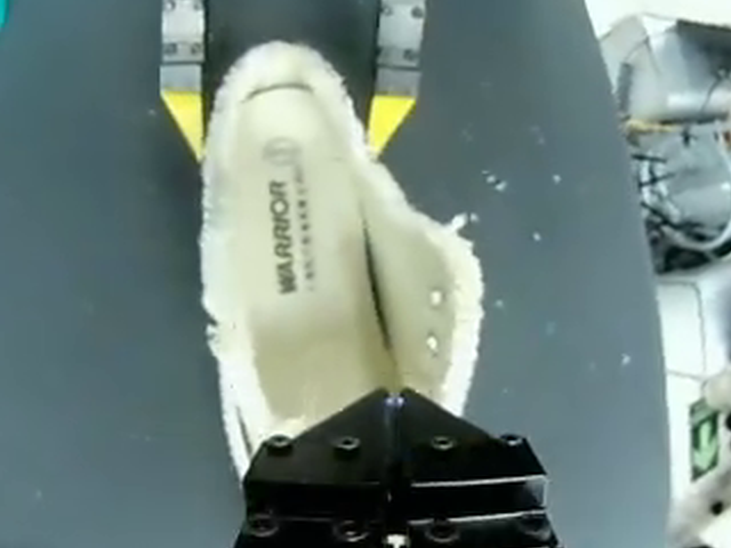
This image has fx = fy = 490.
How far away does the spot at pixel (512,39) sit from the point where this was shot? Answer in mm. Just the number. 269
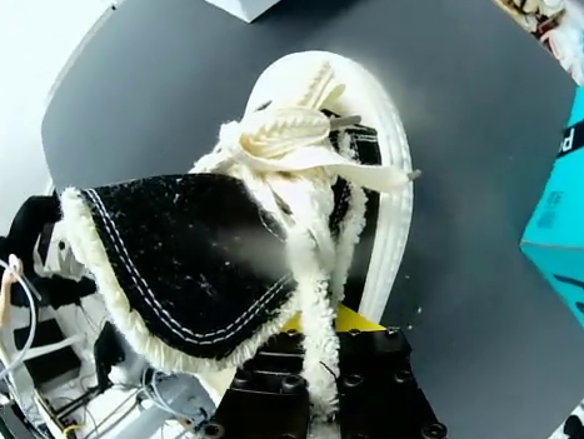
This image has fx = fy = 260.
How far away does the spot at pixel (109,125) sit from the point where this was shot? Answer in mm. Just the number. 299
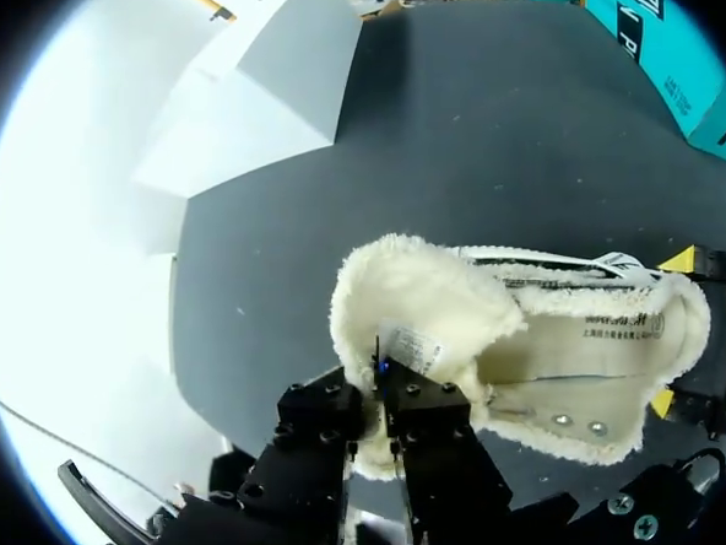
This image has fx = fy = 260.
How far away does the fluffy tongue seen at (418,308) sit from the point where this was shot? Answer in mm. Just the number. 93
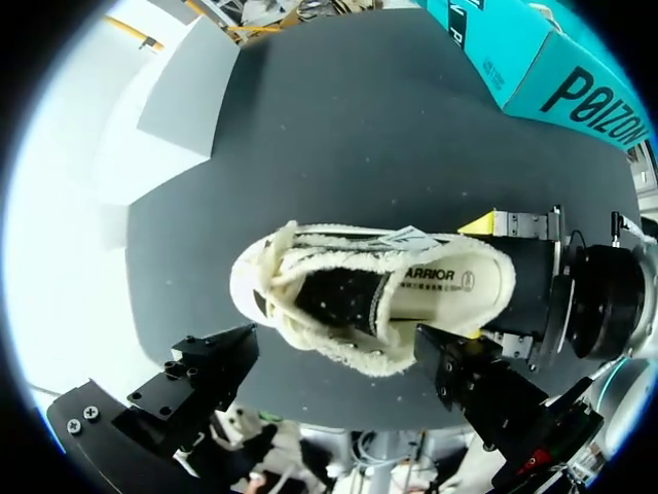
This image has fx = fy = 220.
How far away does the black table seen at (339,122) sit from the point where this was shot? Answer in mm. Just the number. 218
